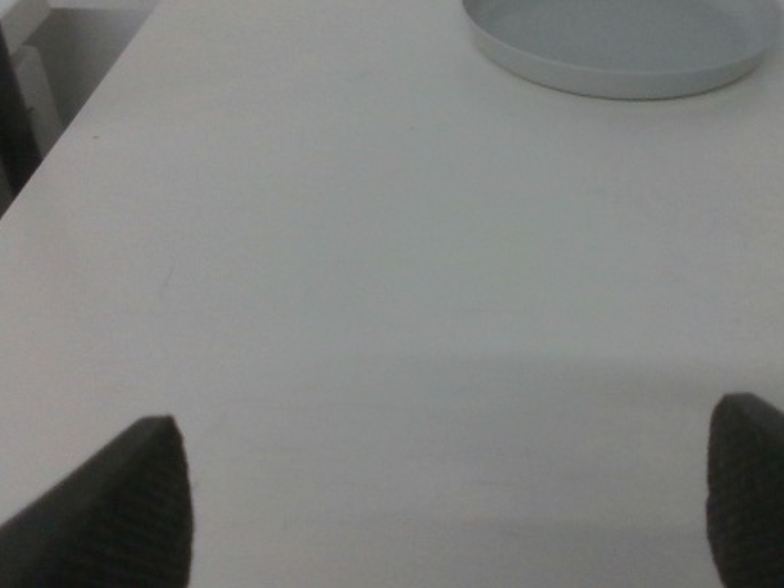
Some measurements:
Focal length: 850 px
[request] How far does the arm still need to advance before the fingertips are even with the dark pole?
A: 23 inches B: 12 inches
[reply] B
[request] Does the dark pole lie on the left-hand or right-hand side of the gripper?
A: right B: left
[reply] B
